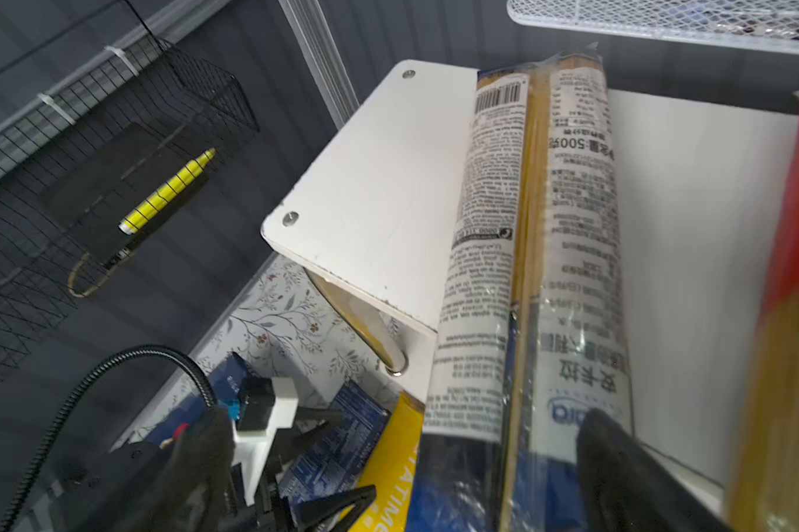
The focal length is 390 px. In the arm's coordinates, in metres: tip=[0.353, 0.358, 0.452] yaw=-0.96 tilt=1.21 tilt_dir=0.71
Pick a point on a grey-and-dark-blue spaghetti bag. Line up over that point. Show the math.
Grey-and-dark-blue spaghetti bag: pixel (533, 259)
Where the gripper would land: (455, 486)
Offset right in the image ≈ 0.044 m
Offset up in the image ≈ 0.083 m
Image right, in the arm's axes = (cos(yaw), sin(yaw)) = (cos(-0.96), sin(-0.96)) = (0.574, -0.819)
Image up, in the arm's axes = (-sin(yaw), cos(yaw)) = (0.819, 0.574)
Move = offset right · image right + offset up · image up = 0.044 · (0.574, -0.819) + 0.083 · (0.819, 0.574) = (0.093, 0.012) m
Target = tip + move = (0.353, 0.358) + (0.093, 0.012) = (0.446, 0.370) m
Distance to move = √(0.093² + 0.012²) = 0.094 m
Lined up before moving (within 0.02 m)? 0.094 ≥ 0.02, so no
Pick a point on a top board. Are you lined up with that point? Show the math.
Top board: pixel (380, 191)
Where the gripper would land: (455, 486)
Offset right in the image ≈ -0.043 m
Offset up in the image ≈ 0.167 m
Image right, in the arm's axes = (cos(yaw), sin(yaw)) = (cos(-0.96), sin(-0.96)) = (0.574, -0.819)
Image up, in the arm's axes = (-sin(yaw), cos(yaw)) = (0.819, 0.574)
Move = offset right · image right + offset up · image up = -0.043 · (0.574, -0.819) + 0.167 · (0.819, 0.574) = (0.112, 0.131) m
Target = tip + move = (0.353, 0.358) + (0.112, 0.131) = (0.465, 0.489) m
Distance to move = √(0.112² + 0.131²) = 0.172 m
Lined up (within 0.02 m)? 0.172 ≥ 0.02, so no
